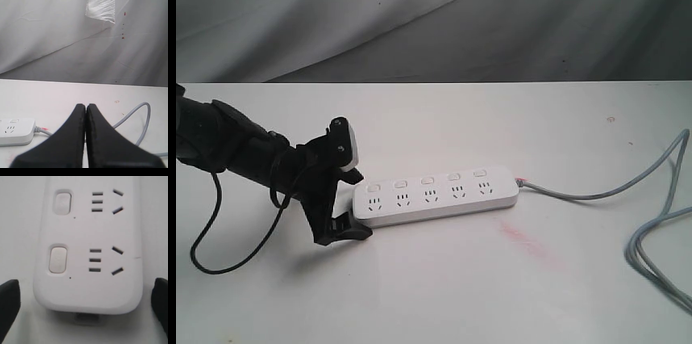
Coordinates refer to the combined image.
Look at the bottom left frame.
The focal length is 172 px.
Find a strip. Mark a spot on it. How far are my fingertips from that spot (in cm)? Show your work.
Where the fingertips would meet: at (87, 298), depth ≈ 12.0 cm
Strip: at (89, 284), depth ≈ 11.0 cm
Ahead = object depth - fingertip depth = 11.0 - 12.0 = -1.0 cm
Right of the fingertips ≈ 0.1 cm
Down from the fingertips ≈ -1.1 cm
Total distance = √(ahead² + right² + down²) = √((-1.0)² + 0.1² + (-1.1)²) = 1.5 cm
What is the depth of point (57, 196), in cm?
13.2
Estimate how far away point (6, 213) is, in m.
0.16
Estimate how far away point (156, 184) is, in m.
0.16
